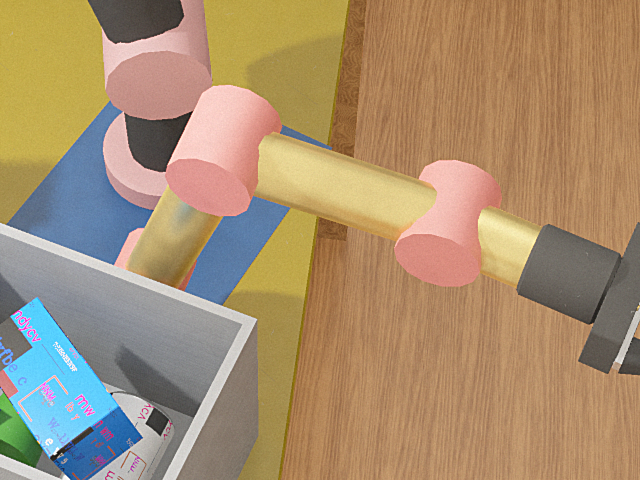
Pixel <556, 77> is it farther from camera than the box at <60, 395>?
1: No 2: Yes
2
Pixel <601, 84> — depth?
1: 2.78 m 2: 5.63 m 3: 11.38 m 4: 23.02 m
1
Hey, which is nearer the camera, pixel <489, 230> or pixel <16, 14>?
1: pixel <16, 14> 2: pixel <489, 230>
2
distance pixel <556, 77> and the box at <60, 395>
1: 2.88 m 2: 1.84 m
2
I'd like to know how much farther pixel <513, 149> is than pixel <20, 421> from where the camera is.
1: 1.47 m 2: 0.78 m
1
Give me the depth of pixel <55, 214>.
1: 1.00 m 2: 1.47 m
2
